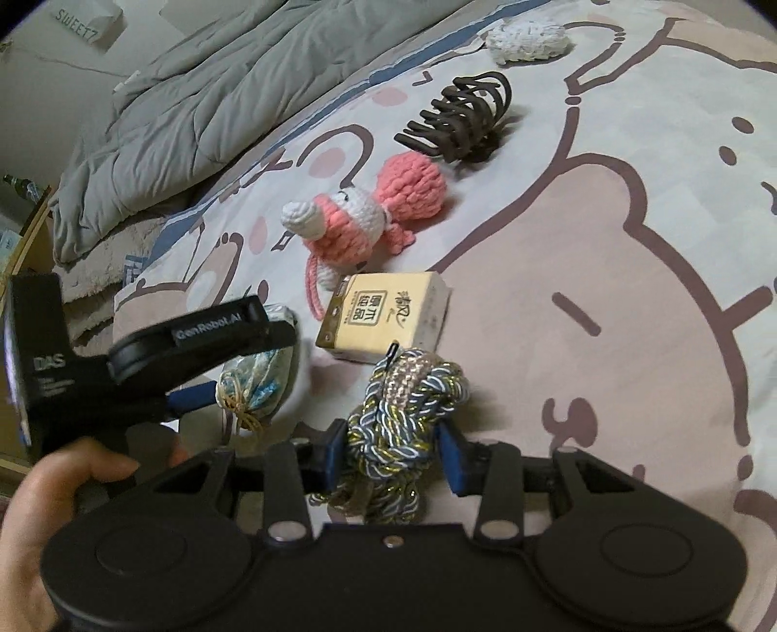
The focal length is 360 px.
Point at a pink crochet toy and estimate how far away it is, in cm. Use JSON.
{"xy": [341, 227], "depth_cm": 21.3}
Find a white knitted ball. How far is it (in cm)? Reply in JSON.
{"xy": [519, 40], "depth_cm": 24.0}
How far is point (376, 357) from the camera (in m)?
0.208
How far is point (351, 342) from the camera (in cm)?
21.2
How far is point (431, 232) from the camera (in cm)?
24.6
